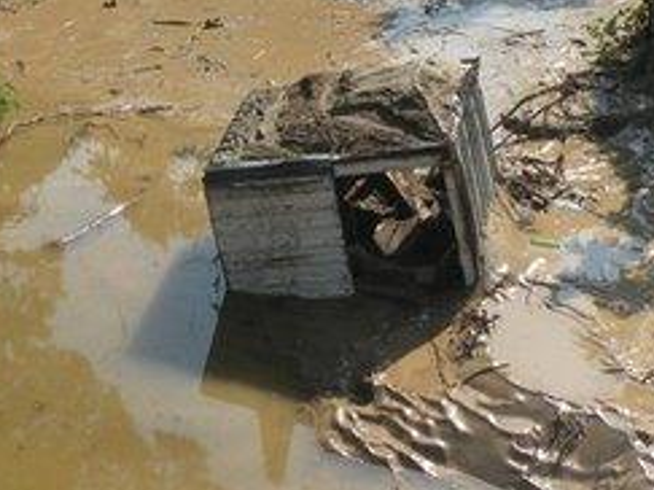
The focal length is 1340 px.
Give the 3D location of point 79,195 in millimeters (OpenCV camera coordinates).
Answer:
(-1861, -376, 10110)

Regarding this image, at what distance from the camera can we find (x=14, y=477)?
738 centimetres

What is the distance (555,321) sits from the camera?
27.3ft

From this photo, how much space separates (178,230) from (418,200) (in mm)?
1761

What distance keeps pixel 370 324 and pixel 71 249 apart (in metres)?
2.40

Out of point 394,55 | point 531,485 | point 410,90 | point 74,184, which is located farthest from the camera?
point 394,55

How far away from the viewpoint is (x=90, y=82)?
11748mm

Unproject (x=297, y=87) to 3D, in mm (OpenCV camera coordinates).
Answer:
(-199, -1059, 8994)

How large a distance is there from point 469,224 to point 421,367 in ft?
3.14

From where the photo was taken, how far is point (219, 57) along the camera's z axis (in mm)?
12178

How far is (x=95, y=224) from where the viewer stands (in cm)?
971

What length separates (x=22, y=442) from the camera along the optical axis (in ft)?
25.1

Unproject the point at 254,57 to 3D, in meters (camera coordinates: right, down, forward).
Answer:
(-0.66, -1.71, 12.18)

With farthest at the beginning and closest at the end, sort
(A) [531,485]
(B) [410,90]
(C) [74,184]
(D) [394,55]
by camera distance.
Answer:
(D) [394,55]
(C) [74,184]
(B) [410,90]
(A) [531,485]

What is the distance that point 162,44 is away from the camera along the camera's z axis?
12.5m

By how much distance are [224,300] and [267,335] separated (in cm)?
52

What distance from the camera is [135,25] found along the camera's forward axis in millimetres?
12957

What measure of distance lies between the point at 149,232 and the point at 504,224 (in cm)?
251

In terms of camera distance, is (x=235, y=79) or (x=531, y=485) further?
(x=235, y=79)

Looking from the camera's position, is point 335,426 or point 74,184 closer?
point 335,426

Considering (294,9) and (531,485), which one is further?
(294,9)

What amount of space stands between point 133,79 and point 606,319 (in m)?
5.22

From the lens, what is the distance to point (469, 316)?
8284 mm
